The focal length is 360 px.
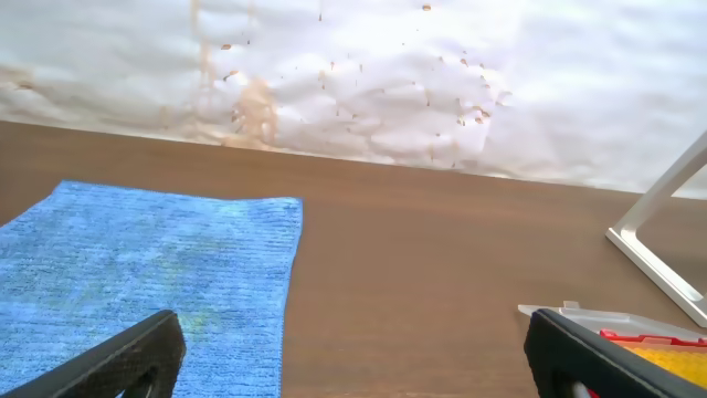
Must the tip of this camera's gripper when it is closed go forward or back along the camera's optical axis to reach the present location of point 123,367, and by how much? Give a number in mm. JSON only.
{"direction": "back", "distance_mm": 19}

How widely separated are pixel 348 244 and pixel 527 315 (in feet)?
0.652

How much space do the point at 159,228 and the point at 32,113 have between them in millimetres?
405

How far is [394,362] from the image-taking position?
29.0 cm

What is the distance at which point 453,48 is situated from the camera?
0.548m

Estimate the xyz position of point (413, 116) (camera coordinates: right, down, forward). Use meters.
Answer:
(0.110, -0.139, 0.595)

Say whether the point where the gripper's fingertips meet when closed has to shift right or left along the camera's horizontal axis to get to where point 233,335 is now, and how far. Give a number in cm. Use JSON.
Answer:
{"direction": "left", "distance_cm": 9.2}

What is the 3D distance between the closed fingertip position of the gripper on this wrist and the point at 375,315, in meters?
0.245

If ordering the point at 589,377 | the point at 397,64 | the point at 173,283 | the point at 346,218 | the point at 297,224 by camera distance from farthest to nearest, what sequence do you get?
the point at 397,64, the point at 346,218, the point at 297,224, the point at 173,283, the point at 589,377

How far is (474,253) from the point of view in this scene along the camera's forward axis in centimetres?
43.3

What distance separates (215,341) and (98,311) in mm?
102

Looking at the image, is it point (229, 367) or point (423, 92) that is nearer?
point (229, 367)

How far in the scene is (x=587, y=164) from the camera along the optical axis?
25.21 inches

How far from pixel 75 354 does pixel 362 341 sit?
215mm

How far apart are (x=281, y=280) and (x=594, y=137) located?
1.948ft

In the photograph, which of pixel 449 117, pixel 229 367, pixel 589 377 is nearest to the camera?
pixel 589 377

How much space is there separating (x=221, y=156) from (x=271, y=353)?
37.5 cm

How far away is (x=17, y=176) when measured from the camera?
44.7cm

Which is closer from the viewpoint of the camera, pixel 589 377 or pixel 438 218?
pixel 589 377

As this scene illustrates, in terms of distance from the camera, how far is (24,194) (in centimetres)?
41.8

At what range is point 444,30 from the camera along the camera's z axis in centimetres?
53.6

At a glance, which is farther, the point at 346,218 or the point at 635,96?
the point at 635,96

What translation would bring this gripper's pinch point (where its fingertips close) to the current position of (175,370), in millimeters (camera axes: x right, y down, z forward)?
(-48, 11, 2)

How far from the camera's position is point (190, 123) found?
593 millimetres

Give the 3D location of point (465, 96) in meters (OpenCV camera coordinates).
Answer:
(0.192, -0.169, 0.581)

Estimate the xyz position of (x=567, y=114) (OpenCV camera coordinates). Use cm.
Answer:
(37.0, -14.5, 59.9)

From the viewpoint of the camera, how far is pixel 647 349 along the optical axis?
25.5cm
